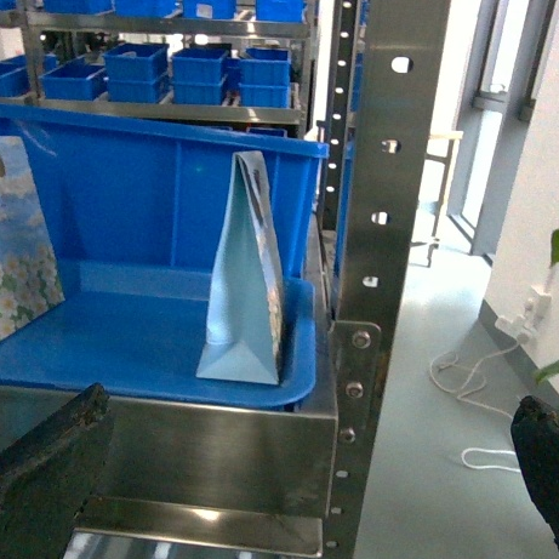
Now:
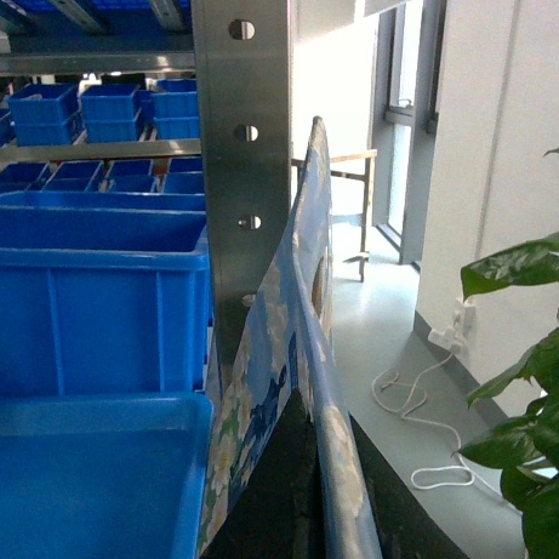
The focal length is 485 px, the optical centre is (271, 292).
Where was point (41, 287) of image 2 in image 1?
[169, 160]
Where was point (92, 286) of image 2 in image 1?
[215, 163]
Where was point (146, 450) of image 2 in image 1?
hidden
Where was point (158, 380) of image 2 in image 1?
hidden
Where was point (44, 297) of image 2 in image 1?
[170, 169]
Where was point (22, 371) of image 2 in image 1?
[140, 239]
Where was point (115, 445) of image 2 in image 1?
hidden
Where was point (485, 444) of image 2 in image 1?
hidden
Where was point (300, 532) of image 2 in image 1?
on the gripper
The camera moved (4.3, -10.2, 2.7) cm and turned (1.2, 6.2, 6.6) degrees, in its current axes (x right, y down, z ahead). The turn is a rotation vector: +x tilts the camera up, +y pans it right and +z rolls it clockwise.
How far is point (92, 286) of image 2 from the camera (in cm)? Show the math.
Same point in image 1: (215, 163)
Lens distortion: small
Corrected for the turn = (215, 163) rotated by (-1.2, -6.2, -6.6) degrees = (147, 182)
Shift in y = 182 - 286 = -104 px
Pixels from centre = 182 - 292 = -110 px
Depth = (focal length · move down - pixels from centre · move ahead) / shift = (485 · (-10.2) - (-110) · 2.7) / (-104) = (-4947 - (-297)) / (-104) = -4650 / (-104) = 44.7 cm
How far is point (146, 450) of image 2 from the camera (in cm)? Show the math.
Same point in image 1: hidden, so can't triangulate
Estimated depth ≈ 42.9 cm
